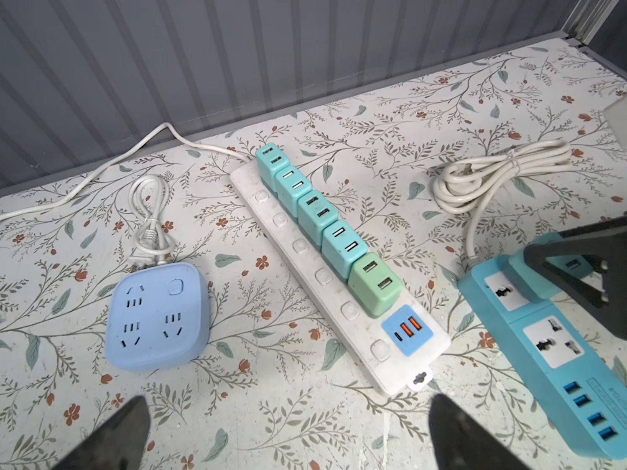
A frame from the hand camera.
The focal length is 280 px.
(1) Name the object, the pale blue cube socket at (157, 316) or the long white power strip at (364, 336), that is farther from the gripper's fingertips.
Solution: pale blue cube socket
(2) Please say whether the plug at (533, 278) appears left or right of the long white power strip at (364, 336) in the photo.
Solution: right
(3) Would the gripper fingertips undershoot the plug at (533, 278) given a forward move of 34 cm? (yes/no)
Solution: No
